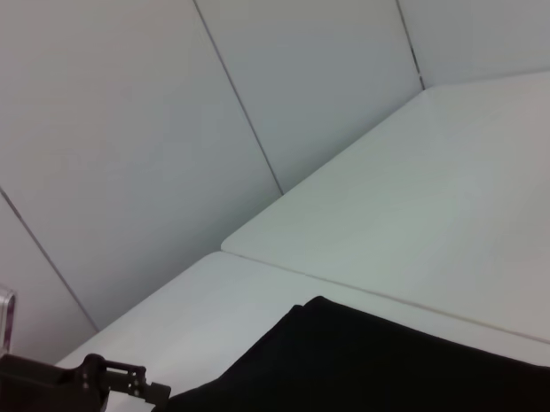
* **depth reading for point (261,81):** 92.0 cm.
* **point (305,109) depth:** 97.6 cm.
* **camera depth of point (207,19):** 85.2 cm.
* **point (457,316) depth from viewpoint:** 48.5 cm.
